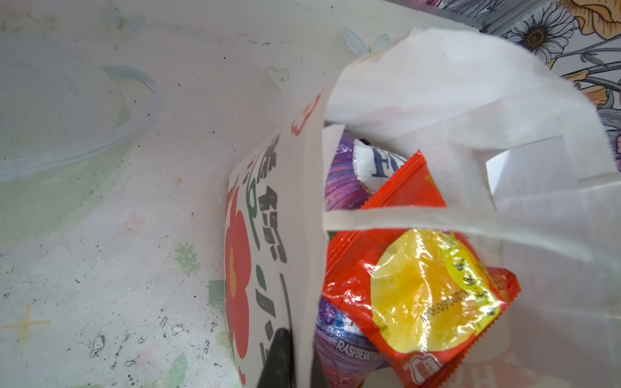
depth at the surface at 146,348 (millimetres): 252
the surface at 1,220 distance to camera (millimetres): 219
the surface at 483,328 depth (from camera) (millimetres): 133
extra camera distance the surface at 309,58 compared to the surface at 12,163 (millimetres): 175
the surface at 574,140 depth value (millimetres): 137
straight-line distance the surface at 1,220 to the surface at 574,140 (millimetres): 423
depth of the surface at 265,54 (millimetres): 370
